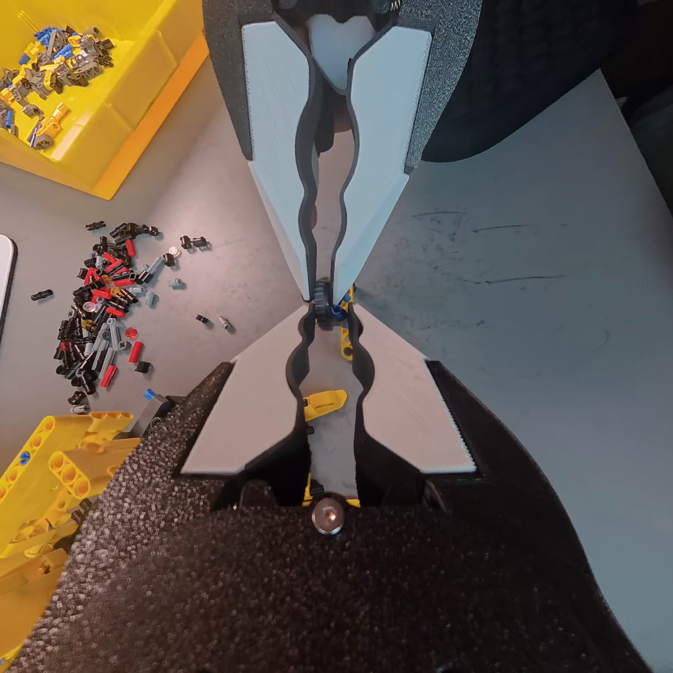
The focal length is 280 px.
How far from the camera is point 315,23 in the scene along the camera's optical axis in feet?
0.361

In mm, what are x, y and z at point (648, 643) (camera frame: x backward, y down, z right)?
(-121, 131, 134)

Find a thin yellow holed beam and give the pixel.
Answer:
(346, 340)

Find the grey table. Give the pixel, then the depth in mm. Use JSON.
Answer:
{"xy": [510, 327], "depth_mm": 166}

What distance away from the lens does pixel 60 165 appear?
0.676 feet

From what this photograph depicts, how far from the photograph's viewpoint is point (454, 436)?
71mm

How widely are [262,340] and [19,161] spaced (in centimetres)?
33.9

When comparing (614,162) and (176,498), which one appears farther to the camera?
(614,162)

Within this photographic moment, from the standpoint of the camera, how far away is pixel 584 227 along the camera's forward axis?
172mm

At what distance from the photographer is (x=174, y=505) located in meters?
0.057

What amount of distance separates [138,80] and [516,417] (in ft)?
1.202

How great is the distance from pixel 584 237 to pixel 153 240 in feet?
1.024

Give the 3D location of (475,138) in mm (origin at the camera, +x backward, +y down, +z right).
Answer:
(-189, -132, 93)

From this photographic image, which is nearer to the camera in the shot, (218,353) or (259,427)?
(259,427)

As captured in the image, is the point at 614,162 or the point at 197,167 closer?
the point at 614,162

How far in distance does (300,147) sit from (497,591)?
0.141m

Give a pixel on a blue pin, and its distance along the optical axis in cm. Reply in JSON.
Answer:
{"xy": [338, 311], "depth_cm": 14.3}

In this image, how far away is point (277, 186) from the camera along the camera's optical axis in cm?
11.7

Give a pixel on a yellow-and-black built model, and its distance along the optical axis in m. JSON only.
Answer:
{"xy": [65, 466], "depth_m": 0.106}

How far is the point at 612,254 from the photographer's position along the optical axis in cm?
16.5

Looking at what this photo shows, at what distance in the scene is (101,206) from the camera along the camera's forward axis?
0.853 ft
